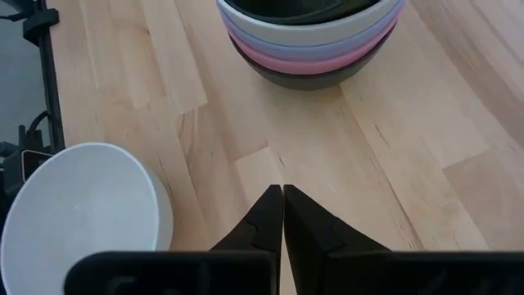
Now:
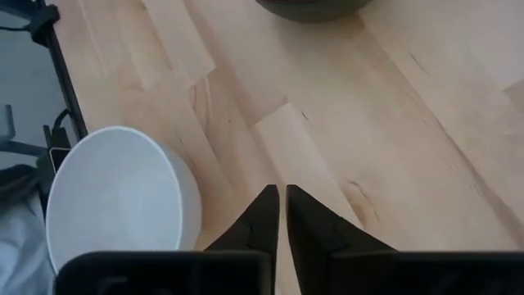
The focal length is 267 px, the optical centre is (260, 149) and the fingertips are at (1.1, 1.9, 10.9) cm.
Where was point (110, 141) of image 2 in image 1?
[92, 155]
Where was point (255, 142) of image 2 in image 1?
[232, 177]
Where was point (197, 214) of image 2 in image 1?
[169, 234]
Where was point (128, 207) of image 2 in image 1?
[96, 221]
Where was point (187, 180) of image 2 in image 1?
[165, 200]
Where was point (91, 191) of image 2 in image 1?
[60, 200]
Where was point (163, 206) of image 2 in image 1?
[133, 223]
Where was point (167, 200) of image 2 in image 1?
[138, 218]
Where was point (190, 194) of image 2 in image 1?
[165, 213]
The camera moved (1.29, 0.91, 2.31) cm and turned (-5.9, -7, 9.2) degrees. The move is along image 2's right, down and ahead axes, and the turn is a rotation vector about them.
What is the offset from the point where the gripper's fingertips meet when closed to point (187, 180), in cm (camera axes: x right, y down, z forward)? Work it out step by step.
Match in image 1: (165, 200)
Lens distortion: small
Corrected for the turn = (165, 200) rotated by (5.9, 7, -9.2) degrees = (208, 182)
Parallax in x = 208 - 187 = 21 px
Pixels from centre = 208 - 260 = -52 px
Depth = (focal length * move right - pixels from centre * move ahead) / parallax = (267 * 1.29 - (-52) * 2.31) / 21 = (344.43 - (-120.12)) / 21 = 464.55 / 21 = 22.1 cm
Right of the camera = (x - centre x) * depth / focal length = (187 - 260) * 22.1 / 267 = -6.0 cm
Down from the camera = (y - centre y) * depth / focal length = (180 - 149) * 22.1 / 267 = 2.6 cm
From the fingertips = (right, down, depth) - fingertips = (-6.0, 2.6, 22.1) - (1.1, 1.9, 10.9) = (-7.1, 0.7, 11.2) cm
Between the fingers? no
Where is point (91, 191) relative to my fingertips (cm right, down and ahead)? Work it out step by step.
Match in image 1: (60, 200)
Lens distortion: small
Corrected for the turn = (60, 200) rotated by (5.9, 7, -9.2) degrees = (117, 195)
Parallax in x = 117 - 91 = 26 px
Pixels from centre = 117 - 260 = -143 px
Depth = (focal length * move right - pixels from centre * move ahead) / parallax = (267 * 1.29 - (-143) * 2.31) / 26 = (344.43 - (-330.33)) / 26 = 674.76 / 26 = 26.0 cm
Right of the camera ≈ -16.7 cm
Down from the camera ≈ 4.1 cm
From the fingertips = (right, down, depth) - fingertips = (-16.7, 4.1, 26.0) - (1.1, 1.9, 10.9) = (-17.8, 2.2, 15.1) cm
Between the fingers? no
